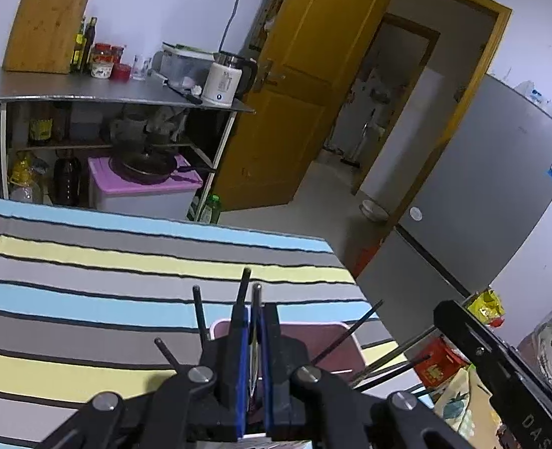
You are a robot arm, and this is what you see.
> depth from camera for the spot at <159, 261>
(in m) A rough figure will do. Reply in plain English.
In camera coordinates, the spot at <159, 261> has a depth of 0.45 metres.
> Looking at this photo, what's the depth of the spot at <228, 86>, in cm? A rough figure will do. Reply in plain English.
In this image, the depth of the spot at <228, 86> is roughly 123 centimetres.
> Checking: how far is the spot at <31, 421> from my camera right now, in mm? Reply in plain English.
Along the camera's viewing axis, the spot at <31, 421> is 181 millimetres out.
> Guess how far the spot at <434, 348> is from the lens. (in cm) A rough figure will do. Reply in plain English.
Relative to the camera, the spot at <434, 348> sits at a depth of 126 centimetres.
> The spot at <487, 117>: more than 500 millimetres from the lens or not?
yes
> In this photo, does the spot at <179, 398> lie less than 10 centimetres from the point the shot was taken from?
yes
